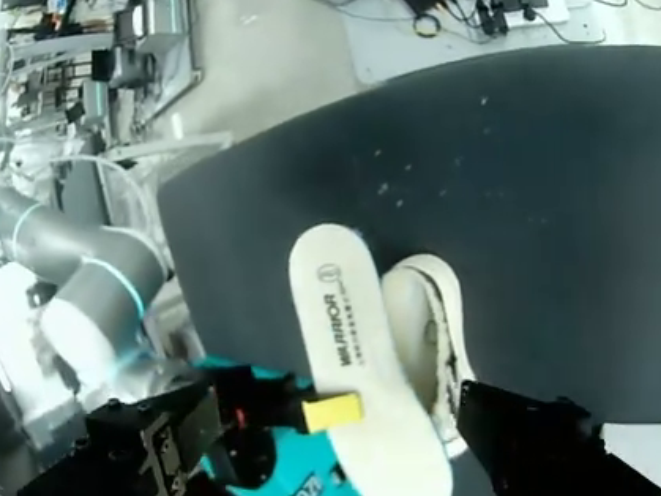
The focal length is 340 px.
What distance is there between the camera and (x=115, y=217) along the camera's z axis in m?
1.075

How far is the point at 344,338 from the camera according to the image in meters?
0.218

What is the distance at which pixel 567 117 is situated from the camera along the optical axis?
218 millimetres

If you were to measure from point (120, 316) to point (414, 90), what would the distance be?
1.242 feet

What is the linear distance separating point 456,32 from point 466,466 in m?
1.024

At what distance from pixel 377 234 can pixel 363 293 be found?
170 millimetres

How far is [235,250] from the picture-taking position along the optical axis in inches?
21.38

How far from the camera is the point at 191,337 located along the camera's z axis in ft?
5.584

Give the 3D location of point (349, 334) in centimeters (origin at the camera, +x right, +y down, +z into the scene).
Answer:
(1.3, 5.7, 21.6)

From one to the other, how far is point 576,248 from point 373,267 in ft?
0.662

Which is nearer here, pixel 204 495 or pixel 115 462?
pixel 115 462

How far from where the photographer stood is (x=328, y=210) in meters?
0.403

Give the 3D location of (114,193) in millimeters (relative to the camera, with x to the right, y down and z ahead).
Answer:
(-834, -224, 1086)

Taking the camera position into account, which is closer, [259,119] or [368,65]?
[368,65]

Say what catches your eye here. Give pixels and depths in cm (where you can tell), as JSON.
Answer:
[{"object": "shoe", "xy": [434, 335]}, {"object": "insole", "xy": [368, 389], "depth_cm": 21.2}]

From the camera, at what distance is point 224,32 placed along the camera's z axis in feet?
4.486

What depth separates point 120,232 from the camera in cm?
35.1

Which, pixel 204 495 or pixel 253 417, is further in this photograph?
pixel 204 495
